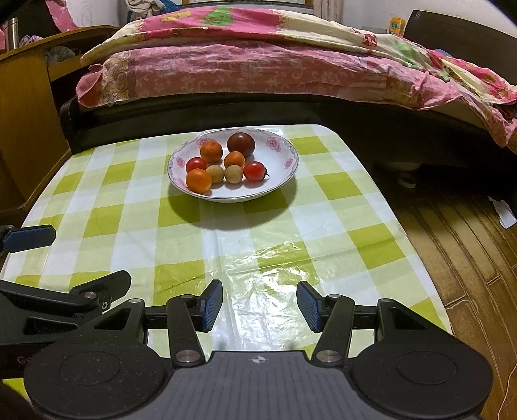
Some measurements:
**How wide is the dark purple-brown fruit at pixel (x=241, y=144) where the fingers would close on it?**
Approx. 4.2 cm

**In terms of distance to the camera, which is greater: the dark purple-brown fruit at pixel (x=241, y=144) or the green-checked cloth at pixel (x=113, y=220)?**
The dark purple-brown fruit

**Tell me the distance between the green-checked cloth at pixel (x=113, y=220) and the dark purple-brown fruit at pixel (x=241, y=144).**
Approx. 20.7 cm

